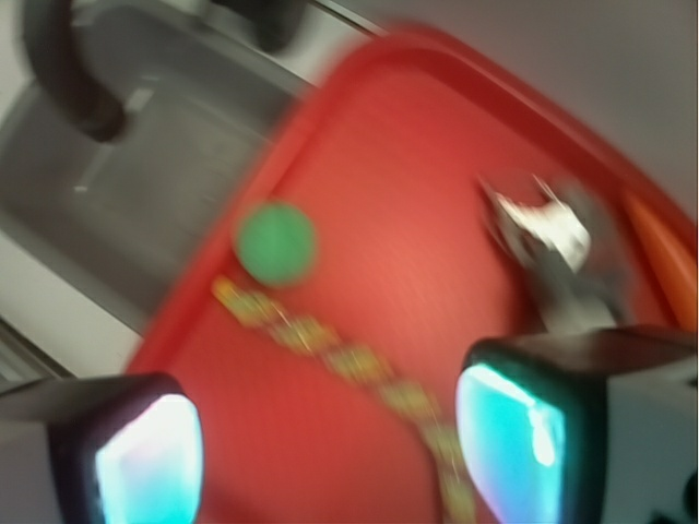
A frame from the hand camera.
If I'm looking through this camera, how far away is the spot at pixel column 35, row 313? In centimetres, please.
Maybe 20.2 centimetres.

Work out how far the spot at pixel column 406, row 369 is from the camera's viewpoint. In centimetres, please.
Its depth is about 19.8 centimetres.

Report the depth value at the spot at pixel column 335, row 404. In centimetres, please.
The camera is 19.6 centimetres from the spot at pixel column 335, row 404.

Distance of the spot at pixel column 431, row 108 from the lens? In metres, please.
Maybe 0.213 metres.

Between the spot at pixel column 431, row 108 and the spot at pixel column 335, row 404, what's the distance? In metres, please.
Close to 0.181 metres.

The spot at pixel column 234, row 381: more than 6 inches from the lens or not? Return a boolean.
true

